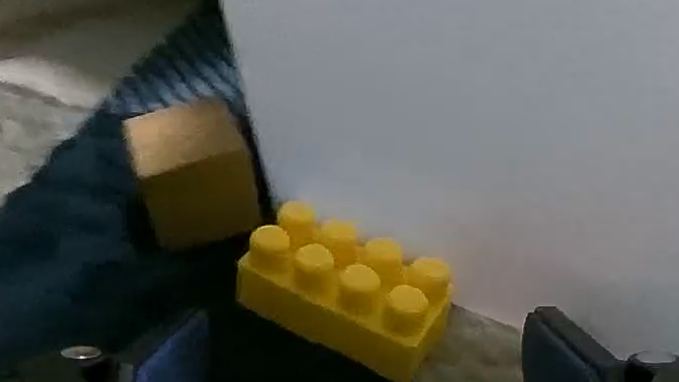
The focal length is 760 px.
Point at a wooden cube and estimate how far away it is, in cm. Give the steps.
Pixel: (190, 154)
Edges: (176, 106), (214, 242)
Apparent span = sqrt((214 - 176)^2 + (242 - 106)^2) = 141 px
Physical span: about 3.8 cm
Distance from the camera = focal length * physical span / apparent span = 760 * 3.8 / 141 = 20.5 cm
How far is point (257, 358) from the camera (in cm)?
17.2
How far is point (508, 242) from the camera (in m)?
0.162
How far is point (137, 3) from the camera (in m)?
0.306
